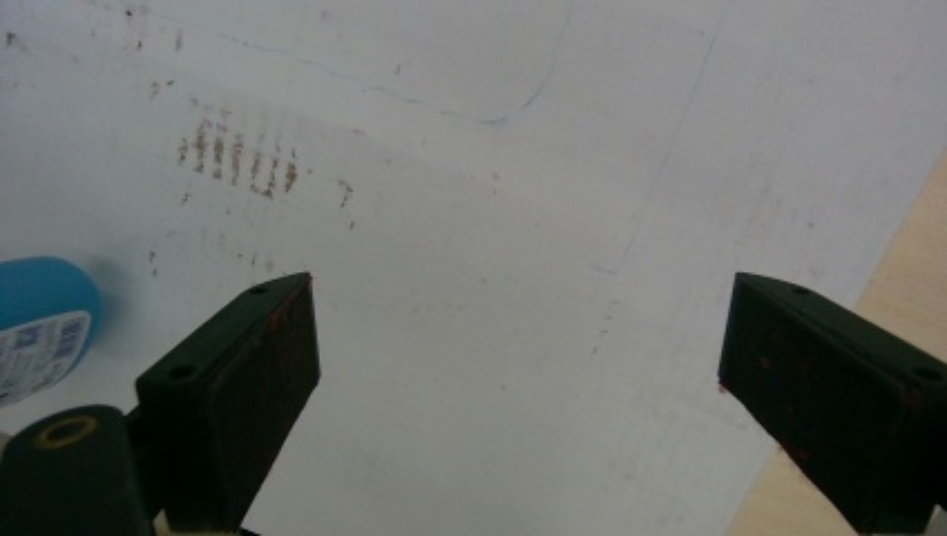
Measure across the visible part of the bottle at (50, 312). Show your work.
Physical span ≈ 6.9 cm
Edge pixels: (50, 257), (50, 385)
Span in pixels = 385 - 257 = 128 px
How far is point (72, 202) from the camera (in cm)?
29.4
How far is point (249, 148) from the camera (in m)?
0.28
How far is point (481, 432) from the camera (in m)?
0.29
